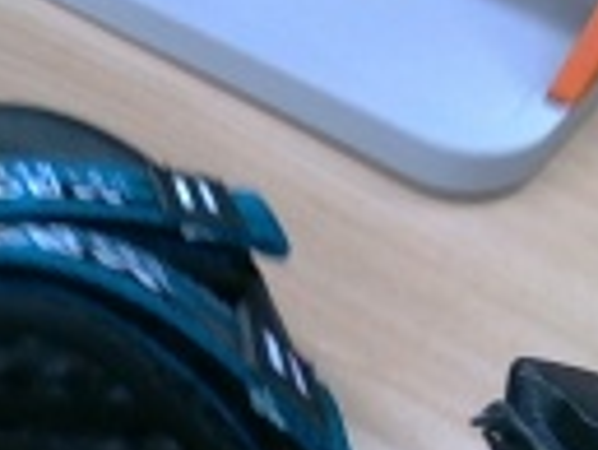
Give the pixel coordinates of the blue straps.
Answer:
(67, 238)

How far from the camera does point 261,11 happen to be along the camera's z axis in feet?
0.888

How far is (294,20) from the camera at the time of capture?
27.0 centimetres

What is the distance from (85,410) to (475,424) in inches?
3.90

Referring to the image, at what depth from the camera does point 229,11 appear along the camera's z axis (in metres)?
0.269

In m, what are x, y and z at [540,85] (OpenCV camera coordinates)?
(0.055, -0.032, 0.259)

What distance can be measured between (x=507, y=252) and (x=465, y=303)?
20 mm

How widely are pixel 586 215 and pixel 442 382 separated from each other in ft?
0.207

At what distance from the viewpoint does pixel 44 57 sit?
266 millimetres

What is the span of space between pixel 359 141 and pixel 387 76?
0.060ft

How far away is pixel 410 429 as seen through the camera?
20.1cm

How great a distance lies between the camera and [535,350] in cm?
21.9

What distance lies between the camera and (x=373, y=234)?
23.6 cm

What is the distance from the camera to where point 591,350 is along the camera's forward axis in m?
0.221

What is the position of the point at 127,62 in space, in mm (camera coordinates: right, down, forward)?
(-46, -42, 269)
